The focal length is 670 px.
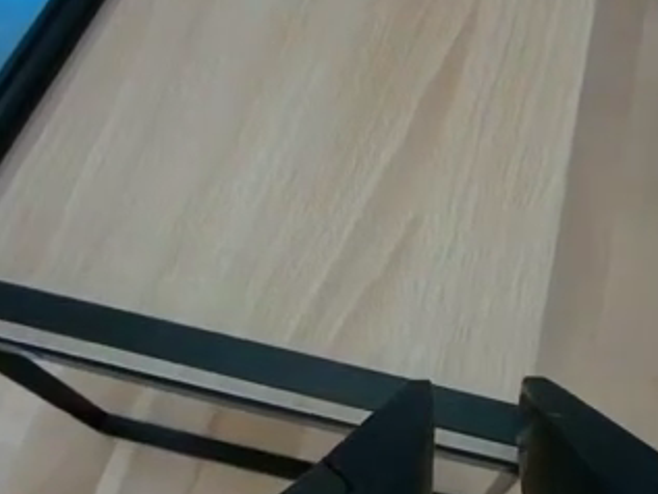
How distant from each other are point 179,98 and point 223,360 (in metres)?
0.128

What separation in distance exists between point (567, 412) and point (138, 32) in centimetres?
25.7

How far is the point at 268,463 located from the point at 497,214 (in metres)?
0.186

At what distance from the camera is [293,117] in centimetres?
26.3

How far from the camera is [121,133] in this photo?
265 mm

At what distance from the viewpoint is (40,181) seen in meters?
0.257

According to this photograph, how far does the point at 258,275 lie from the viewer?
0.231 metres

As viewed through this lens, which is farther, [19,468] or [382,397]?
[19,468]

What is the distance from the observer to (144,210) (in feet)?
0.811

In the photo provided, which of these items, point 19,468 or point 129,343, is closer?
point 129,343

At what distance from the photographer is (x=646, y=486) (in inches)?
2.50

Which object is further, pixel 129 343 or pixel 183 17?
pixel 183 17

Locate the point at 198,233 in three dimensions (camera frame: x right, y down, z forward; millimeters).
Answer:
(-44, -4, 241)

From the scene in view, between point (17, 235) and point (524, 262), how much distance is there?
17.4 centimetres

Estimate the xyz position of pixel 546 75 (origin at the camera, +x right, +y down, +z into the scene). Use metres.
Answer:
(0.087, -0.069, 0.265)

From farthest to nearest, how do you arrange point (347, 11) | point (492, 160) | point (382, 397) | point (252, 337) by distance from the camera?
point (347, 11)
point (492, 160)
point (252, 337)
point (382, 397)

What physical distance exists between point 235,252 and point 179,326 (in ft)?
0.174

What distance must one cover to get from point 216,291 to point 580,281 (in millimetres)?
235

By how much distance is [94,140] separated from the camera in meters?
0.265

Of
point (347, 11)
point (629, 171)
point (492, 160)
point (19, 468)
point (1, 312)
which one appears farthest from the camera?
point (629, 171)

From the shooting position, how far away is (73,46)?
1.583 ft

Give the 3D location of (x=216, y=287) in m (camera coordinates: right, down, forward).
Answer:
(-0.037, 0.014, 0.230)

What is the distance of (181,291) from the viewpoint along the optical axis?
23.1 centimetres
